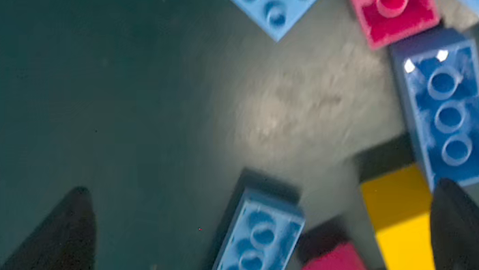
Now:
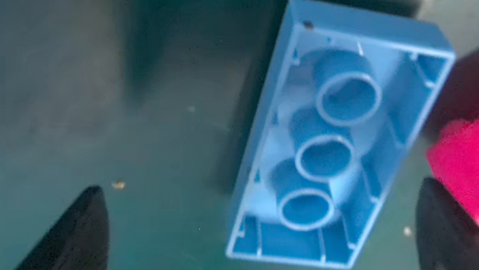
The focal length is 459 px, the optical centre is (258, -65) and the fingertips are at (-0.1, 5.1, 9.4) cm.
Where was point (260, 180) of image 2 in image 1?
out of view
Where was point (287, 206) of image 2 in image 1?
out of view
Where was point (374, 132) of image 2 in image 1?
[273, 254]
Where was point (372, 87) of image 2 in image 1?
[273, 233]
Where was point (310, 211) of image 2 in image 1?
out of view
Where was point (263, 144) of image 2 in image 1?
[225, 255]
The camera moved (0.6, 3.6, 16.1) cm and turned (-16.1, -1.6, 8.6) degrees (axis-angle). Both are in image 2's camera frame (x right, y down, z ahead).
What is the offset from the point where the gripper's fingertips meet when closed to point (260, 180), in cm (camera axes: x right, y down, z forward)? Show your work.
Same point in image 1: out of view, so can't triangulate
Depth by eye ≈ 10.7 cm
Right of the camera ≈ 0.1 cm
Down from the camera ≈ 5.3 cm
From the fingertips = (right, down, depth) - fingertips = (0.1, 5.3, 10.7) - (-0.1, 5.1, 9.4) = (0.2, 0.2, 1.3) cm
Between the fingers? maybe
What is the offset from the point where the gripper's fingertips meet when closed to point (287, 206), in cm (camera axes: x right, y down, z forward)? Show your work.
Same point in image 1: out of view, so can't triangulate
Depth by eye ≈ 10.7 cm
Right of the camera ≈ 0.7 cm
Down from the camera ≈ 5.9 cm
From the fingertips = (right, down, depth) - fingertips = (0.7, 5.9, 10.7) - (-0.1, 5.1, 9.4) = (0.8, 0.8, 1.3) cm
Between the fingers? maybe
